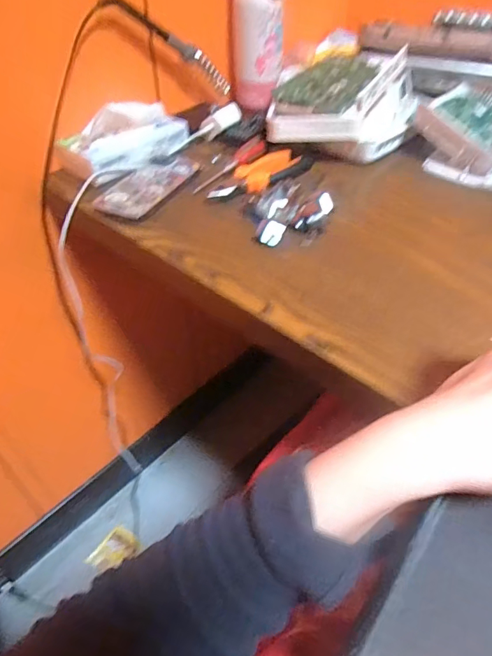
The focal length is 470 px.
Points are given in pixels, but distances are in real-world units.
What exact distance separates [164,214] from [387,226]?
0.242 meters

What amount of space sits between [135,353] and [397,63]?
0.647m

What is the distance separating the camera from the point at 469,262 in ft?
1.497

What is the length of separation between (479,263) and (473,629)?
1.108 feet

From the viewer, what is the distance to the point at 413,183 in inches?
22.23

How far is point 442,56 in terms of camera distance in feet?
2.125

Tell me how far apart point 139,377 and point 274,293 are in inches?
22.25

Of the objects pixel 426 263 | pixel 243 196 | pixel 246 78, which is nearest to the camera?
pixel 426 263

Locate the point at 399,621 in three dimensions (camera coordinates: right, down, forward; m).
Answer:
(0.072, 0.137, 0.219)

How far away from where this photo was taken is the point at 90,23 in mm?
530

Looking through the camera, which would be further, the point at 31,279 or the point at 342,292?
the point at 31,279

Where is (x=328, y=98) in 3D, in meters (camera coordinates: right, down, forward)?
(0.099, -0.276, 0.564)

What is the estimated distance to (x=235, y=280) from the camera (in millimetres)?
446

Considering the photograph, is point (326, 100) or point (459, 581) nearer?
point (459, 581)

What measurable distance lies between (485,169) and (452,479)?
467 millimetres

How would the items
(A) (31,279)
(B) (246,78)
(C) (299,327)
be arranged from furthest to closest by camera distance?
(A) (31,279)
(B) (246,78)
(C) (299,327)

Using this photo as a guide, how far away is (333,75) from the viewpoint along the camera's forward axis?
602 mm

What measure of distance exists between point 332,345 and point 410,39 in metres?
0.535

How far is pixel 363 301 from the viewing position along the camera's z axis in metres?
0.429

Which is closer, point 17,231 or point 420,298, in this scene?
point 420,298

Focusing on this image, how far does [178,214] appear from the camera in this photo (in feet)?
1.710

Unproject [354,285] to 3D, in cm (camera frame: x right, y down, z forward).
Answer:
(10.3, -4.1, 44.7)

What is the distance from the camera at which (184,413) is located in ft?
3.677
